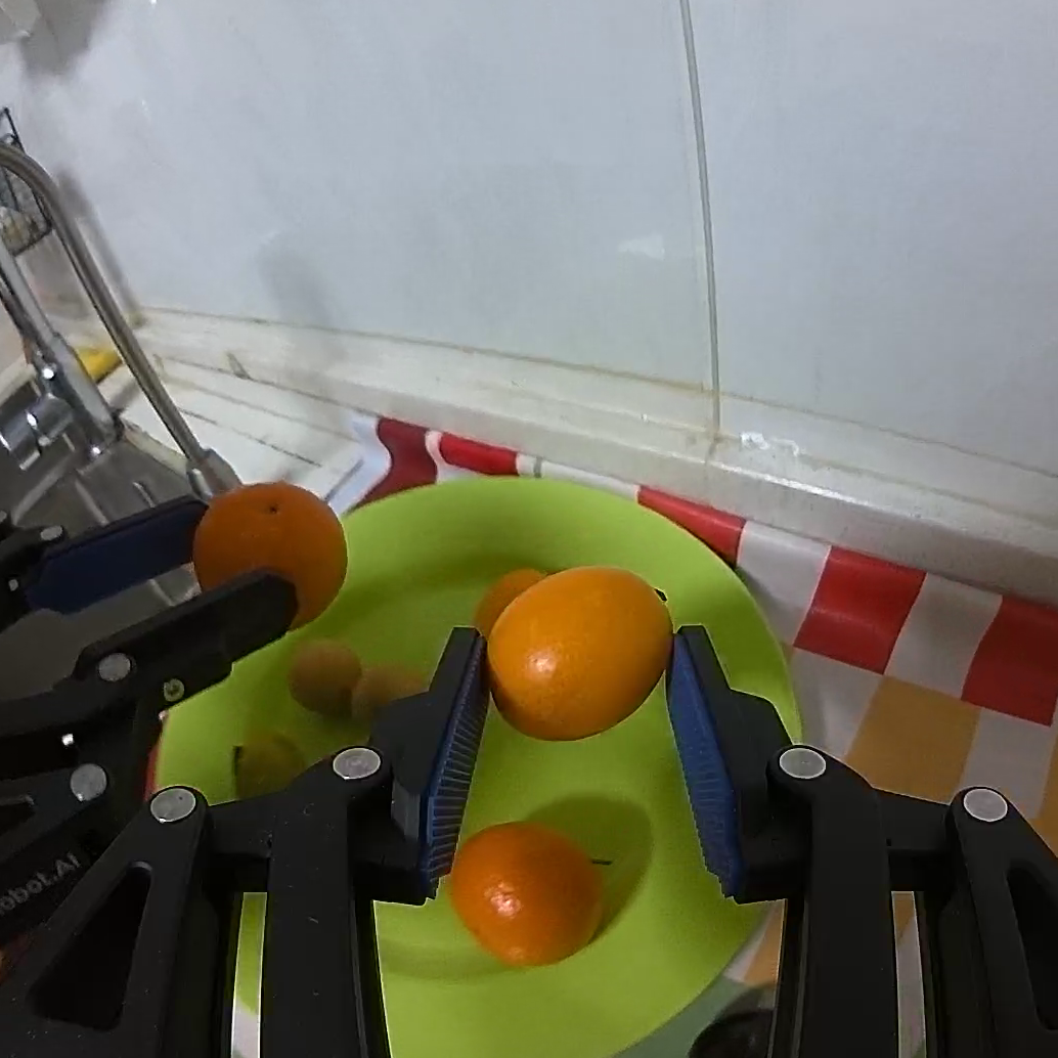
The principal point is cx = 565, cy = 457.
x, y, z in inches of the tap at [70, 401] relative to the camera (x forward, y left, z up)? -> (15.1, 16.1, 2.3)
